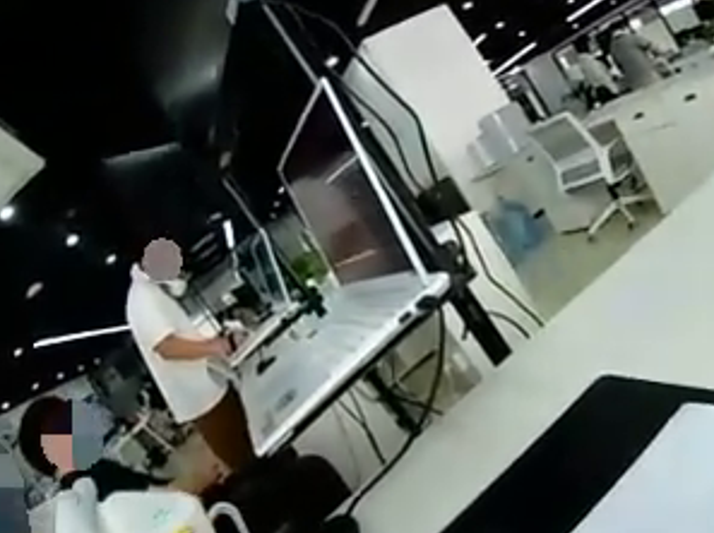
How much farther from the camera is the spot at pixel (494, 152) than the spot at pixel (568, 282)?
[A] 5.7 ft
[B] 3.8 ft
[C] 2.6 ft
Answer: B
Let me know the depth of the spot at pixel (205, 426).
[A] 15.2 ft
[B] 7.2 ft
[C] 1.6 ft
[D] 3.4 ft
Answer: B
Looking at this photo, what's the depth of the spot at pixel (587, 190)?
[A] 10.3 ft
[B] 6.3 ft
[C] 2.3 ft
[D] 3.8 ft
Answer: A
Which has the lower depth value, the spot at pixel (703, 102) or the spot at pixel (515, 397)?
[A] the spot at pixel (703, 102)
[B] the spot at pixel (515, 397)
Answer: B
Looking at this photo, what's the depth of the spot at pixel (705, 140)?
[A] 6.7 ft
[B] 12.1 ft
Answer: A
